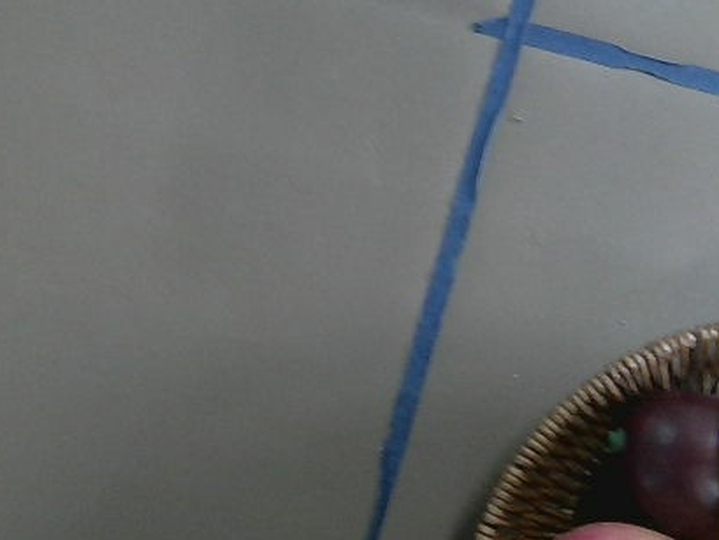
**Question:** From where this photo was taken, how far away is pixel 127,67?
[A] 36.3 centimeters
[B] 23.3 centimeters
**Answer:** A

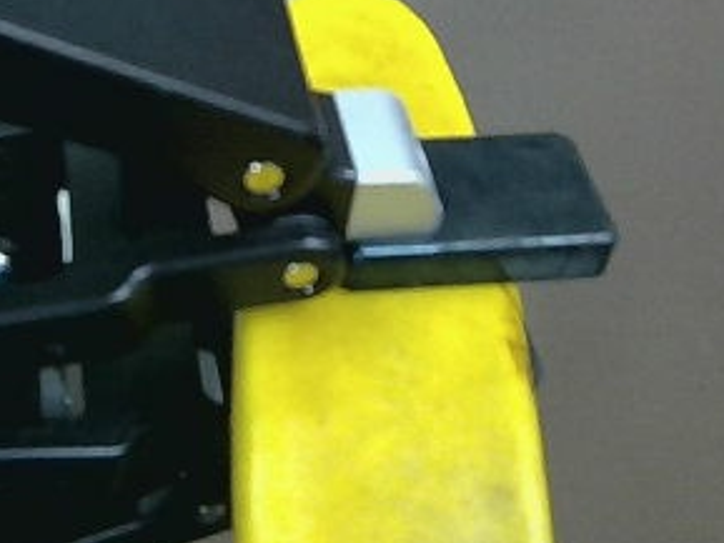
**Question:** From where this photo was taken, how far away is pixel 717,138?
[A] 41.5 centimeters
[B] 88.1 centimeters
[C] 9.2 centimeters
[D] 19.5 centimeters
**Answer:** A

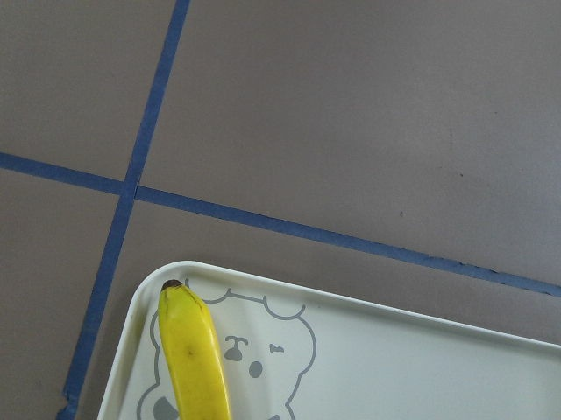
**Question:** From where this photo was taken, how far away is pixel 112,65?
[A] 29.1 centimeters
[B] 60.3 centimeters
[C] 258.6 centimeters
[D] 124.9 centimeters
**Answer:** A

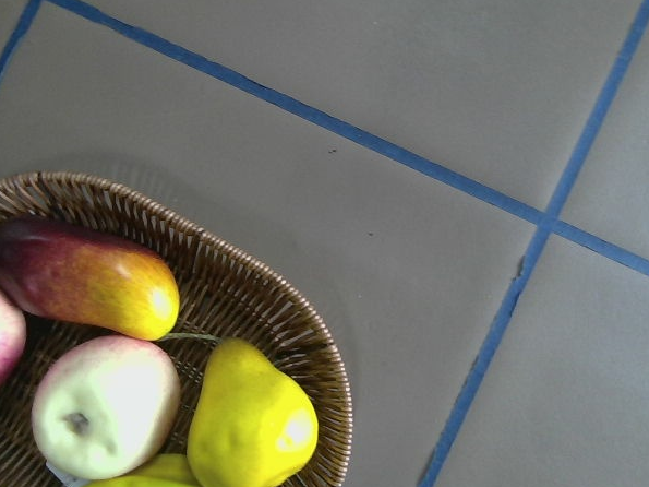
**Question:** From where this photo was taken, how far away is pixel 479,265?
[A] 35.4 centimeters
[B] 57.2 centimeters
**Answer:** A

